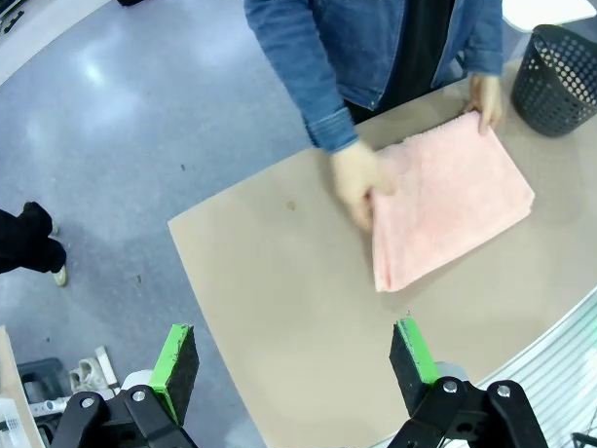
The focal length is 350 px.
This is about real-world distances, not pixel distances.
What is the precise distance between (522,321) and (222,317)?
2.018 ft

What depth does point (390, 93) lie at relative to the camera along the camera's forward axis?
70.1cm

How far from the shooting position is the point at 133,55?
2098 mm

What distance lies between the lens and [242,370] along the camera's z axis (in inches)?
25.13

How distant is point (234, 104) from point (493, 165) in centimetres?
150.7

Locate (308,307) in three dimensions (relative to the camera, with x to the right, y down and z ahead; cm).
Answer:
(1.9, 15.9, 66.2)

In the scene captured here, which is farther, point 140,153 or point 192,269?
point 140,153

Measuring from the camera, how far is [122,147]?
1869 millimetres

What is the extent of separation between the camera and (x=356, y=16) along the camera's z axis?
0.488m

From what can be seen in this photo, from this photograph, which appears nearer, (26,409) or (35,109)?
(26,409)

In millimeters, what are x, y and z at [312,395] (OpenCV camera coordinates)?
(26, 324, 613)

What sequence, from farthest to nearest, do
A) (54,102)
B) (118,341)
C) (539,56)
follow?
(54,102), (118,341), (539,56)

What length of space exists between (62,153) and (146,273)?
3.591 feet

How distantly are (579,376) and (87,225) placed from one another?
227.5cm

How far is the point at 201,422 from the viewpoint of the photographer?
1.434 m

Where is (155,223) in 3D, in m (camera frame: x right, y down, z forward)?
(-0.732, -0.005, 1.710)

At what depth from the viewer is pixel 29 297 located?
1682mm

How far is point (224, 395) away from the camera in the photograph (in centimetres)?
146.3

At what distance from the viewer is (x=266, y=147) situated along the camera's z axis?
175.5 centimetres

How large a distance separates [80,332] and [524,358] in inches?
77.72

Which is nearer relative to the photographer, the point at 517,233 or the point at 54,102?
the point at 517,233

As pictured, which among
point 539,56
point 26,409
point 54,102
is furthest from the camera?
point 54,102

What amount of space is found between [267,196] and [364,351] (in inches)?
14.47
